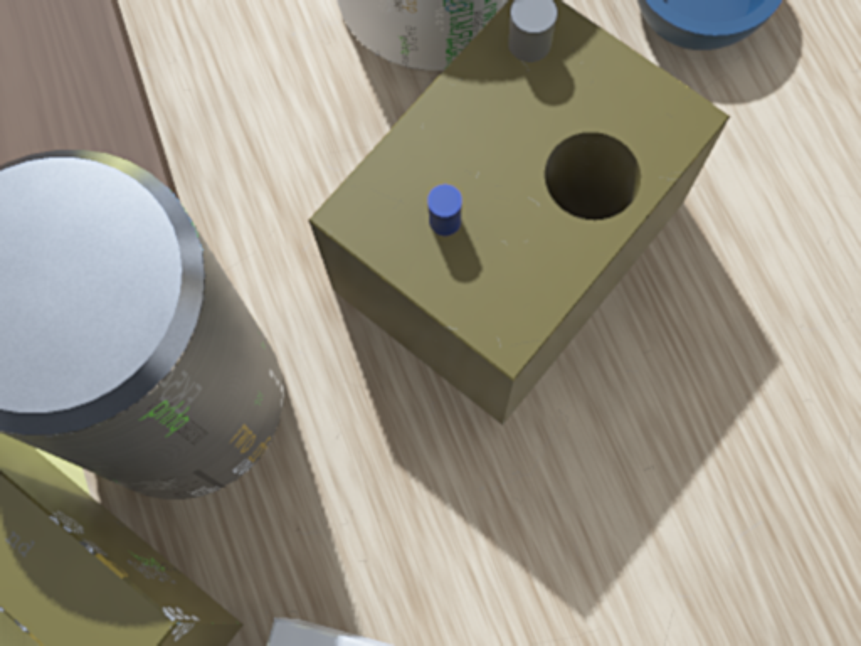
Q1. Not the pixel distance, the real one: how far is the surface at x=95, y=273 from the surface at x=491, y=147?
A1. 0.121 metres.

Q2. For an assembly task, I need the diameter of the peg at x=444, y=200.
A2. 0.009 metres.

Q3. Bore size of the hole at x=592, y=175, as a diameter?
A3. 0.027 metres.

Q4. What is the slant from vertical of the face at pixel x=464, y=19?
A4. 0 degrees.

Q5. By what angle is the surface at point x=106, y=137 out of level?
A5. 0 degrees.

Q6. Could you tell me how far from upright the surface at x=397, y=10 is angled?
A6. 0 degrees.

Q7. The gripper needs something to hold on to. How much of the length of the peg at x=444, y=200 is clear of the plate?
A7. 0.015 metres.

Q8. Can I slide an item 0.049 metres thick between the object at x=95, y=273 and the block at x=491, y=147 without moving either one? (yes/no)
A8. No.

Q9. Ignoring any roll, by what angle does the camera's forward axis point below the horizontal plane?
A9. 74 degrees.

